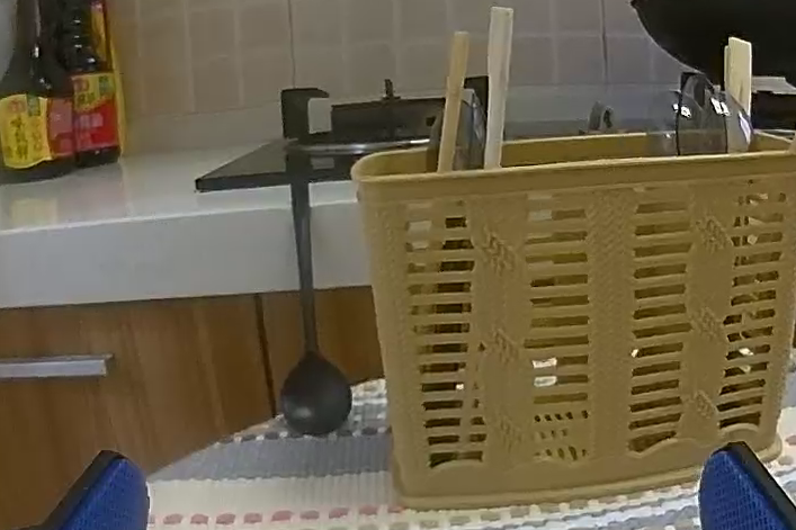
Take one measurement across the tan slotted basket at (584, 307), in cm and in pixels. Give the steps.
Real size ~ 16.1 cm
Opposite edges: (578, 137), (606, 493)
Apparent size = sqrt((606 - 578)**2 + (493 - 137)**2) = 357 px
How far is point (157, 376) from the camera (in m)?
0.420
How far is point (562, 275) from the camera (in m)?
0.255
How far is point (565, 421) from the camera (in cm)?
27.4
